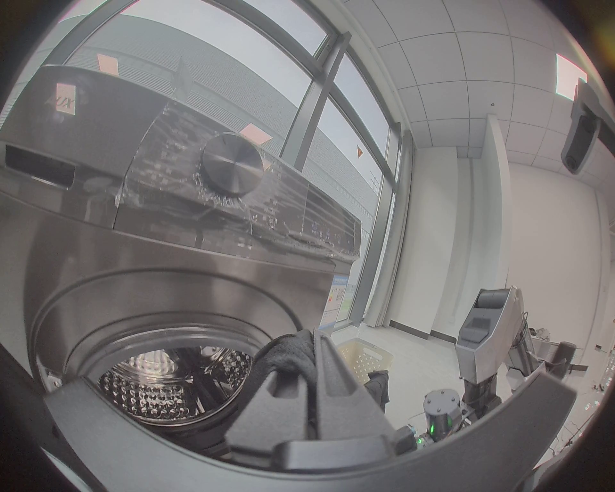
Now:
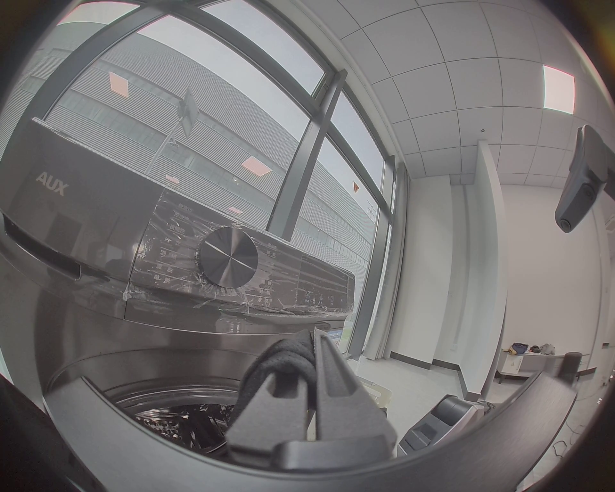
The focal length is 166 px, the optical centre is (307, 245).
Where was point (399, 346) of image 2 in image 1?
[399, 315]
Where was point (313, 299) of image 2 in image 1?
[320, 232]
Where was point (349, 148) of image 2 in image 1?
[353, 111]
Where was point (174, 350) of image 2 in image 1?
[167, 274]
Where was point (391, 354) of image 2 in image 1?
[391, 322]
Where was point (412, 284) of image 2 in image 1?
[414, 254]
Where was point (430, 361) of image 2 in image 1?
[428, 332]
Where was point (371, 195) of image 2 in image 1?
[375, 161]
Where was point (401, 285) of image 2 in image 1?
[403, 254]
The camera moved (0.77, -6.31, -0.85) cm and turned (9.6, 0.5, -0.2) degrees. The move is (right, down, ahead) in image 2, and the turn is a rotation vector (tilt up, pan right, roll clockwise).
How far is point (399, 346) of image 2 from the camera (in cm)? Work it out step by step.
Same point in image 1: (399, 315)
Lens distortion: too large to triangulate
Depth by eye ≈ 187.5 cm
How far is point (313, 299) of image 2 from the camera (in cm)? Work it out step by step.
Same point in image 1: (320, 232)
Lens distortion: small
Without the rotation = (320, 232) rotated by (-9.6, -0.5, 0.2) degrees = (319, 260)
Shift in y = 260 − 299 = -39 px
Pixels from centre = 260 − 245 = 15 px
Depth = (focal length × move down − pixels from centre × move ahead) / shift = (166 × (-6.31) − 15 × (-0.85)) / (-39) = (-1047.46 − (-12.75)) / (-39) = -1034.71 / (-39) = 26.5 cm
